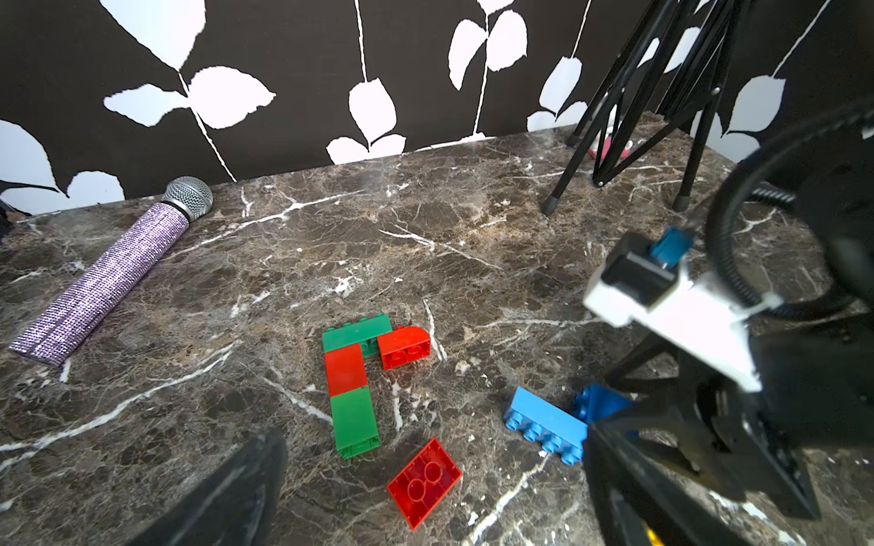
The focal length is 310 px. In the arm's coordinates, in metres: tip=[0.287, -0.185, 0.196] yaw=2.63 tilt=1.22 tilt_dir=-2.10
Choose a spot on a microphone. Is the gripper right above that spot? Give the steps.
Microphone: at (108, 274)
Where the gripper would land: (419, 510)
Gap right in the image ≈ -0.327 m
Gap up in the image ≈ 0.182 m
Image right, in the arm's axes = (cos(yaw), sin(yaw)) = (cos(2.63), sin(2.63)) = (-0.872, 0.490)
Image up, in the arm's axes = (-sin(yaw), cos(yaw)) = (-0.490, -0.872)
Move = gap right · image right + gap up · image up = -0.327 · (-0.872, 0.490) + 0.182 · (-0.490, -0.872) = (0.196, -0.319) m
Goal = tip + move = (0.287, -0.185) + (0.196, -0.319) = (0.483, -0.504) m
Length of the move = √(0.196² + (-0.319)²) = 0.374 m
Lined up (within 0.02 m)? 0.374 ≥ 0.02, so no
